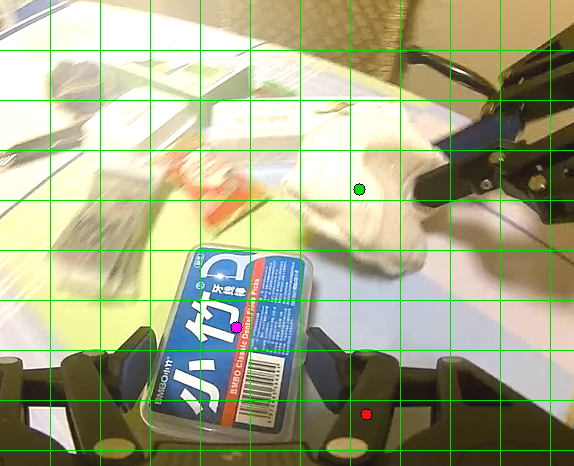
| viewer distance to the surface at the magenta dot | 0.14 m |
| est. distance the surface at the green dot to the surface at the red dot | 0.11 m |
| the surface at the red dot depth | 0.07 m |
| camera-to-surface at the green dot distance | 0.16 m |
